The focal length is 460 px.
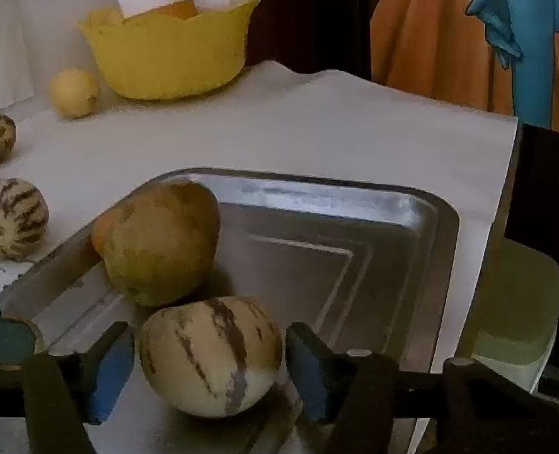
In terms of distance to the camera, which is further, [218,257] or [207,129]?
[207,129]

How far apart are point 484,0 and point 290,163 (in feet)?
1.513

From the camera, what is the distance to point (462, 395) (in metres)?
0.077

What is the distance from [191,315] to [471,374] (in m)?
0.080

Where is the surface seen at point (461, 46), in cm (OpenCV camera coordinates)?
(28.1, -26.5, 63.8)

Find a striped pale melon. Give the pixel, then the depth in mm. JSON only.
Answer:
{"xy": [209, 356], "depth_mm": 128}

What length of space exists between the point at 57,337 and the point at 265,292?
0.105 m

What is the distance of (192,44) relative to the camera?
1.422 ft

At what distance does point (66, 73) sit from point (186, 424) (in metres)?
0.424

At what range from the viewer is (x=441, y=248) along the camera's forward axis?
0.726 feet

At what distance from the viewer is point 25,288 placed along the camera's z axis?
0.729 feet

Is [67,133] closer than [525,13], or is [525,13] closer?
[67,133]

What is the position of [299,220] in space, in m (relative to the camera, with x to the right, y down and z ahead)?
(0.012, -0.004, 0.280)

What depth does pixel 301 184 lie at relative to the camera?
289 millimetres

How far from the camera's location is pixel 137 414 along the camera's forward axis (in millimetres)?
170

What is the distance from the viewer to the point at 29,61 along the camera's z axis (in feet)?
1.512

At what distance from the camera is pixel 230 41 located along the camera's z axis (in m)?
0.461

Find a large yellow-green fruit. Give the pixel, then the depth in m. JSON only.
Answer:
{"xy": [161, 249], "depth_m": 0.201}

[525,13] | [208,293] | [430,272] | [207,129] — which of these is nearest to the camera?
[430,272]

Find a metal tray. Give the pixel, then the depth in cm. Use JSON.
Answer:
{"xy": [432, 227], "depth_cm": 24.1}
